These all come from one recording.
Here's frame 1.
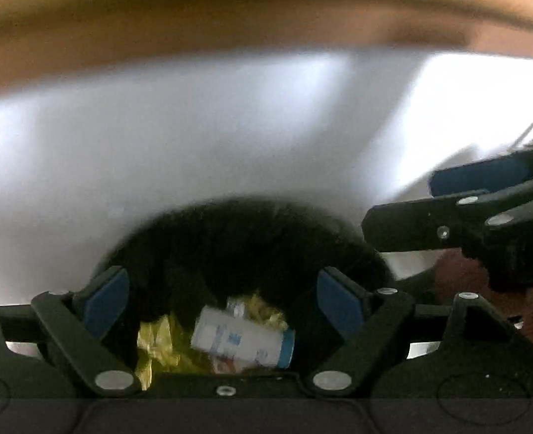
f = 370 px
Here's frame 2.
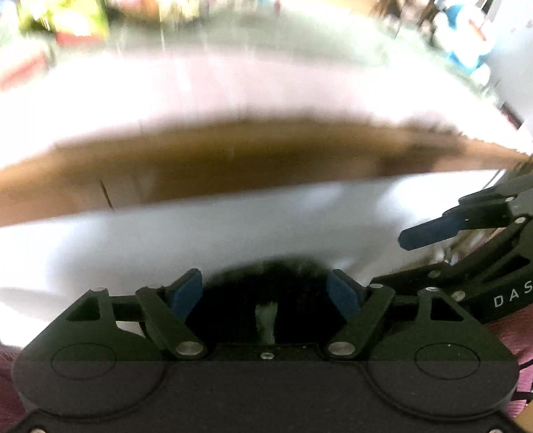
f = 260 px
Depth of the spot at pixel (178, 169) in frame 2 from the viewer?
4.7 inches
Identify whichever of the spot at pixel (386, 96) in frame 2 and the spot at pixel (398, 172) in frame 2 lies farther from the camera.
the spot at pixel (398, 172) in frame 2
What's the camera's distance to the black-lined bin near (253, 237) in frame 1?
13.8 inches
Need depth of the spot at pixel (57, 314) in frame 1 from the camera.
3.2 inches
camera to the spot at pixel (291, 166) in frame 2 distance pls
5.9 inches
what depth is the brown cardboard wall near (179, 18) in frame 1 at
5.3 inches
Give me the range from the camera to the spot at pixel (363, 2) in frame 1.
6.2 inches
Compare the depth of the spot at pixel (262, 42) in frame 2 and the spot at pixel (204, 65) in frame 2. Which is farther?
the spot at pixel (262, 42) in frame 2
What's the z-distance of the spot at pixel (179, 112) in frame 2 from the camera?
4.2 inches
